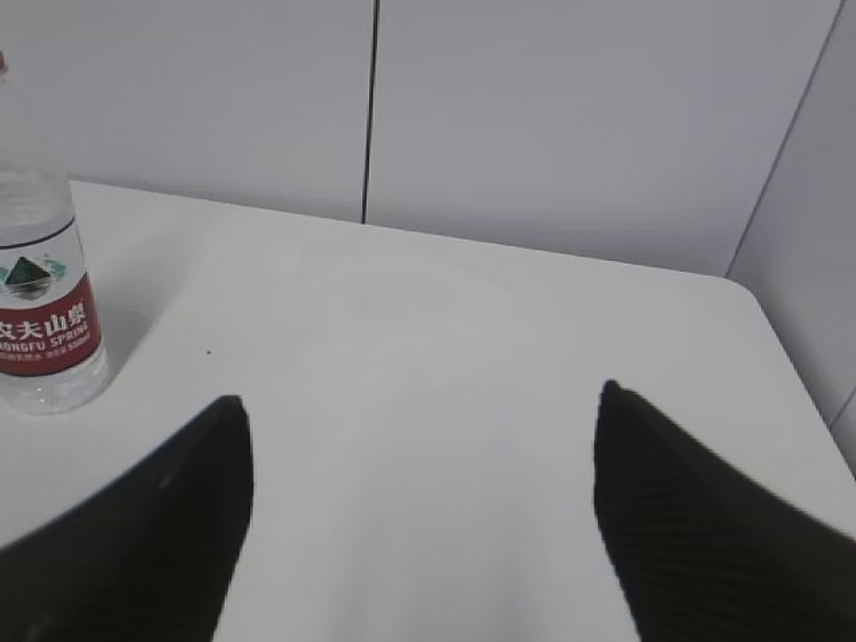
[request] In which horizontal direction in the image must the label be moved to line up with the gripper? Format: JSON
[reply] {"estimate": "right"}
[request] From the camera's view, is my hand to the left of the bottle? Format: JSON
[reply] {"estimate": false}
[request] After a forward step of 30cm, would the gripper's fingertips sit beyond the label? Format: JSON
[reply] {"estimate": true}
